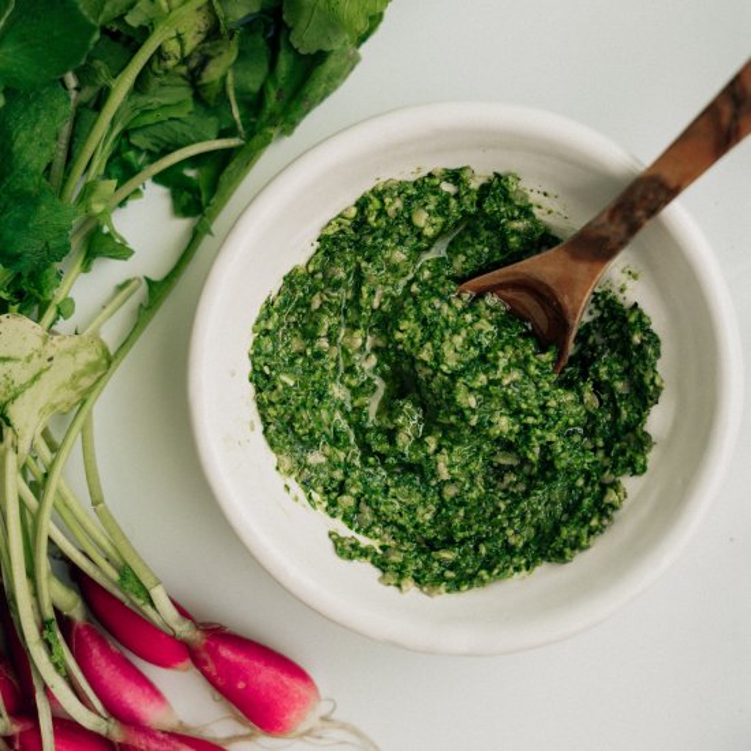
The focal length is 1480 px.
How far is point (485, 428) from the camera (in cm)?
44.1
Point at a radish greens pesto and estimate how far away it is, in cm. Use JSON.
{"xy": [447, 389], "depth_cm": 43.8}
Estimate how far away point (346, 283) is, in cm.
45.1
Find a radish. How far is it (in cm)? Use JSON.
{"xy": [256, 680], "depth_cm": 46.4}
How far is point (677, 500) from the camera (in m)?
0.421
